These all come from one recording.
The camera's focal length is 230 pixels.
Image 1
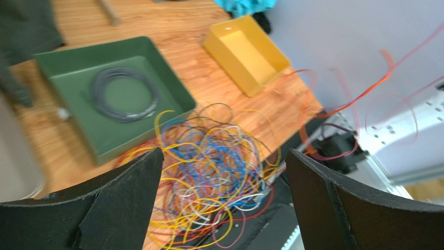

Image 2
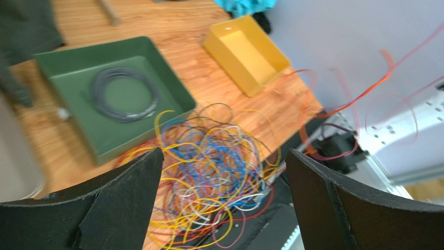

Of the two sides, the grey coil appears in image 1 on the left.
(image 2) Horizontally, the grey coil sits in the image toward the left.
